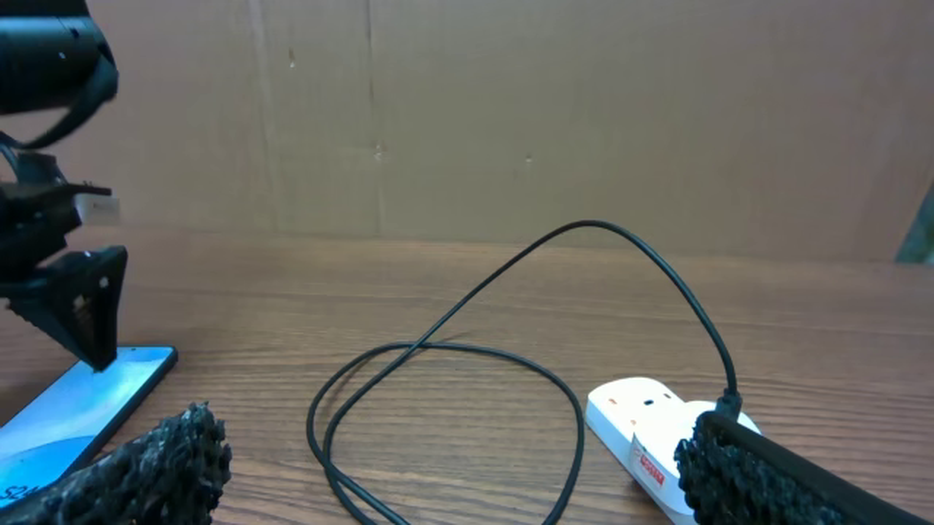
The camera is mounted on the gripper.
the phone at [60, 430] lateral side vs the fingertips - left
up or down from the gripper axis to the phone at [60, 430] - down
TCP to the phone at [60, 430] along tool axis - 0.171 meters
